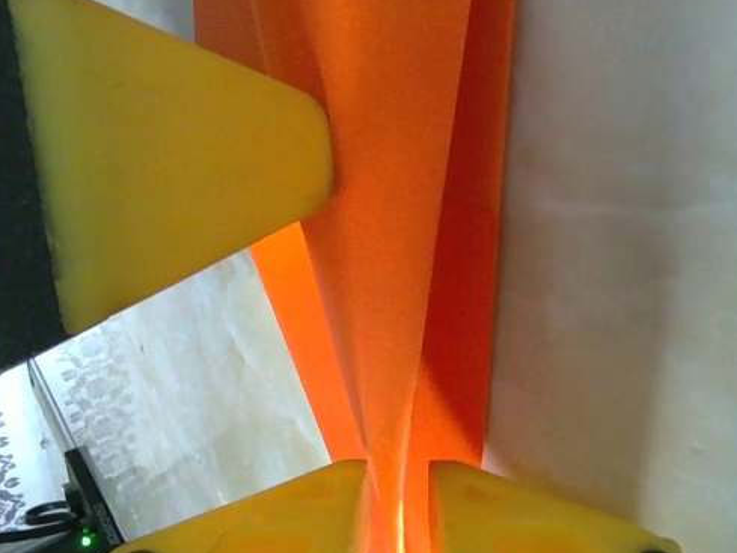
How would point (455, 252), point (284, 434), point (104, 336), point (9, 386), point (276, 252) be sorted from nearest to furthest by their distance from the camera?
1. point (455, 252)
2. point (276, 252)
3. point (284, 434)
4. point (104, 336)
5. point (9, 386)

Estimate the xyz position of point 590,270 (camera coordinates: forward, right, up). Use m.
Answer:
(0.070, 0.027, 0.001)

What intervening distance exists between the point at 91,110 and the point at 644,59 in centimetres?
5.6

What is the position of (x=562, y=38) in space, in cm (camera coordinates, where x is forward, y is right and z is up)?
(6.6, 2.2, 2.7)

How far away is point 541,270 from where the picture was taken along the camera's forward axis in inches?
3.00

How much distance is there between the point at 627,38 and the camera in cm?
6.0

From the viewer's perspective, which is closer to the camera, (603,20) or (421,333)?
(603,20)

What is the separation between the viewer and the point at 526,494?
2.99 inches

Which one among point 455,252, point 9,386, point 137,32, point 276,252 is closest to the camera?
point 137,32

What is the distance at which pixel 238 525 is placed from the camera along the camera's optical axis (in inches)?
2.80

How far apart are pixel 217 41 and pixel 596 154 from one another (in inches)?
3.65

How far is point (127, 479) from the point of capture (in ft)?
1.138

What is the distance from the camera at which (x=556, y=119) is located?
6.9cm

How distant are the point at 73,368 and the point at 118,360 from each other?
15.2 cm

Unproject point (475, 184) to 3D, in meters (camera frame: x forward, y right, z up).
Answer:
(0.080, 0.015, 0.012)

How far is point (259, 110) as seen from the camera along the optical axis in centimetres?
7.5

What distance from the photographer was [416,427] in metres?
0.096

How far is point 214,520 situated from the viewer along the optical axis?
0.236 ft

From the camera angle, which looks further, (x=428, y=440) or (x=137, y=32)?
(x=428, y=440)

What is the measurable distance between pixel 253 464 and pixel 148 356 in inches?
3.65

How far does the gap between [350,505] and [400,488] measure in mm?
26

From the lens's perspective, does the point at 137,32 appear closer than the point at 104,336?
Yes
